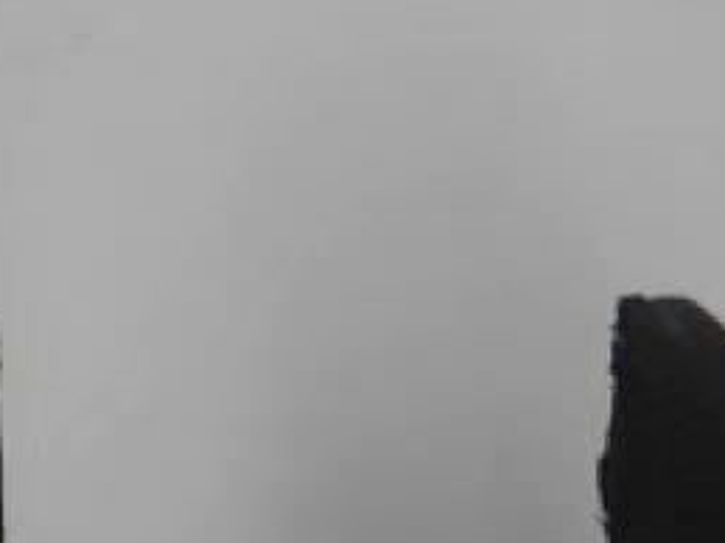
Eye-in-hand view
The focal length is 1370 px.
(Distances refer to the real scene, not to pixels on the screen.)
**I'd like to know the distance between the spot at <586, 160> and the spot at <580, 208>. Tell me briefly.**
I'd say 1.8 cm.

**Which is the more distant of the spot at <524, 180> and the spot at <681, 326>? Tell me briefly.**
The spot at <524, 180> is deeper.

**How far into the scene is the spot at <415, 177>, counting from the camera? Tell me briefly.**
Looks like 41.5 cm.

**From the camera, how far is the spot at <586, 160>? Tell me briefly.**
Depth: 42.1 cm.

